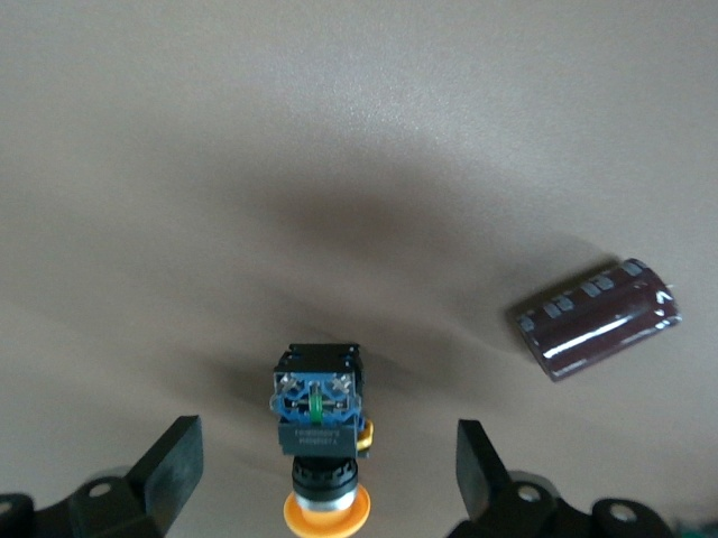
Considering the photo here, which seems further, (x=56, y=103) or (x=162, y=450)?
(x=56, y=103)

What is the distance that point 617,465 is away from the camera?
0.663 feet

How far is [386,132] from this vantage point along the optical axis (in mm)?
172

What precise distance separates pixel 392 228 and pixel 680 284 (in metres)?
0.122

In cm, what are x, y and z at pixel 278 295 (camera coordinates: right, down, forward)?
(-3.7, 1.1, 19.2)

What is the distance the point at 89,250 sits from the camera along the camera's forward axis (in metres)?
0.191

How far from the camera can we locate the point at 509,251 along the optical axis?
18.0 centimetres

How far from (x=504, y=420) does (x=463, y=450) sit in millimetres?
73

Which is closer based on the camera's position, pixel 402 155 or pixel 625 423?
pixel 402 155

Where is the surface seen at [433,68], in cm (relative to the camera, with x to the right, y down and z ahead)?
(2.7, -7.7, 16.5)

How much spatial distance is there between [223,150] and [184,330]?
83mm

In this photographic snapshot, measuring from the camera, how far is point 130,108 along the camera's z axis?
175 millimetres

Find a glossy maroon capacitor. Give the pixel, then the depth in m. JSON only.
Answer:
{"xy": [599, 321], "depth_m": 0.160}

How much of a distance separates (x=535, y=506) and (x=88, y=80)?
213mm

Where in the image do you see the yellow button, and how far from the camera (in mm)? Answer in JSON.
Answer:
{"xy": [324, 441], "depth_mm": 176}

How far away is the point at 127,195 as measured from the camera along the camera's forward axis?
0.604ft

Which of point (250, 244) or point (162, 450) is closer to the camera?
point (162, 450)

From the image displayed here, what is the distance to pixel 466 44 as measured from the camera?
0.532 ft

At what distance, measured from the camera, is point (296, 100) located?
6.72 inches
